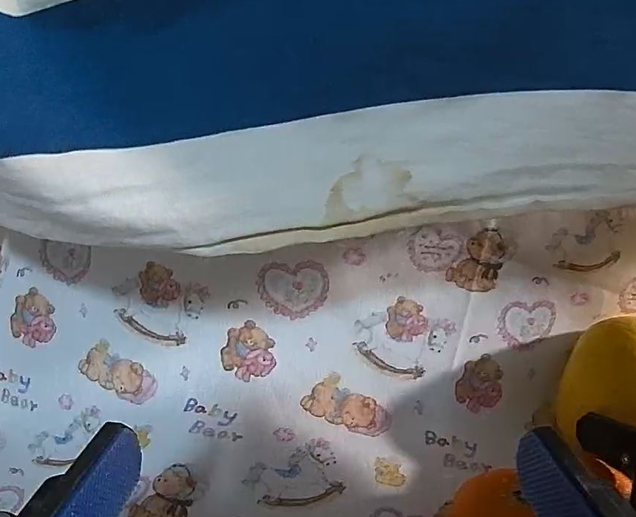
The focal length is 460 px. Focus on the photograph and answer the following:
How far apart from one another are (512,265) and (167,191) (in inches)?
6.67

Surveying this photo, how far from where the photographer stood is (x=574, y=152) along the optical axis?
134mm

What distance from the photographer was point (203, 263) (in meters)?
0.227

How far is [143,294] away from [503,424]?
214mm

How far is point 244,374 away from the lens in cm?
24.0

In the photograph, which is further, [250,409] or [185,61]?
[250,409]

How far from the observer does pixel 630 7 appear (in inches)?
4.41

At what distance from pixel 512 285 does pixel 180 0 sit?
0.202 metres

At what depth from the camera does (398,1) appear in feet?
0.425

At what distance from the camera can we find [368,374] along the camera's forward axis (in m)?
0.241

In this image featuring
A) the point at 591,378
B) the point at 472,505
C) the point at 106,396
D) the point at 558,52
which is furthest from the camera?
the point at 106,396

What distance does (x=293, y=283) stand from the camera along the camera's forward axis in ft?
0.754

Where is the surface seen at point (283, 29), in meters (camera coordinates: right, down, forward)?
(-0.011, -0.075, 0.135)

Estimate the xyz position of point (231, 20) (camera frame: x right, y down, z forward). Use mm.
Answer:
(-29, -80, 135)

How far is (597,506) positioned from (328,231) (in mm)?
112

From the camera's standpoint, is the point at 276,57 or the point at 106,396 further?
the point at 106,396

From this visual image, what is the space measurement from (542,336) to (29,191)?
25.6cm

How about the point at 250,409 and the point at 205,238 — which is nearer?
the point at 205,238

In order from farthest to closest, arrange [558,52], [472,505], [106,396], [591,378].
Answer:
1. [106,396]
2. [591,378]
3. [472,505]
4. [558,52]

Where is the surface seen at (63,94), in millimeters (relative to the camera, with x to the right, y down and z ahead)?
(-85, -57, 129)

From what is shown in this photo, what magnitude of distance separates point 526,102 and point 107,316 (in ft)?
0.744

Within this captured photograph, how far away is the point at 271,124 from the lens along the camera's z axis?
0.143 metres

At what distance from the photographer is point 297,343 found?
239 mm
